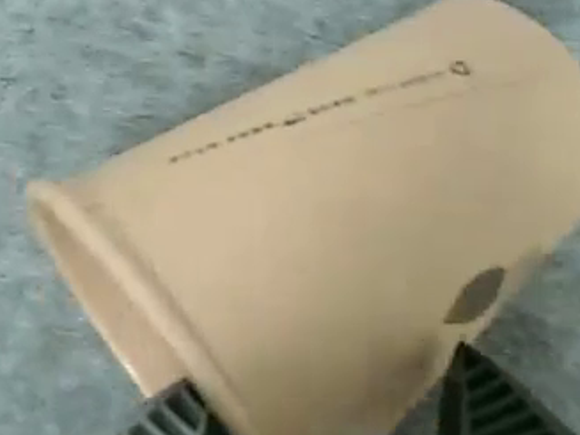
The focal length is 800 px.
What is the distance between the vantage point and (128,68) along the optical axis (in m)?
0.17

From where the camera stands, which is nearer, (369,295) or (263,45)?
(369,295)

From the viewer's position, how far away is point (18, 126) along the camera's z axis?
0.552 ft

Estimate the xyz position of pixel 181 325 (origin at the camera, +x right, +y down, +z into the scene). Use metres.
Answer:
(-0.014, 0.014, 0.107)

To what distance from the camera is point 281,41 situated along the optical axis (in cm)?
17.9

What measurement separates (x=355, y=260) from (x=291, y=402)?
24mm

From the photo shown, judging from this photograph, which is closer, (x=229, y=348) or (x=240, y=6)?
(x=229, y=348)

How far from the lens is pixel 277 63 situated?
0.18 m

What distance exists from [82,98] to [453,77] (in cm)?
7.7

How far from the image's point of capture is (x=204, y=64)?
0.579 feet

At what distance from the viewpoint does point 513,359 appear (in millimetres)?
177

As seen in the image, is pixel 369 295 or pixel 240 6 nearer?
pixel 369 295

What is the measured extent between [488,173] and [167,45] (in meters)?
0.08

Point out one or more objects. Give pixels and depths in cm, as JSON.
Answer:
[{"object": "brown paper cup", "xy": [346, 210], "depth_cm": 12.5}]

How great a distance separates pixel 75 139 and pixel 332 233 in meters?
0.07

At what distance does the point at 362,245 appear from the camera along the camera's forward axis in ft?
0.41

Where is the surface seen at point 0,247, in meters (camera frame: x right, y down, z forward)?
(-0.060, 0.006, 0.167)

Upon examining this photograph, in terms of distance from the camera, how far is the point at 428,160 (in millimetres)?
136
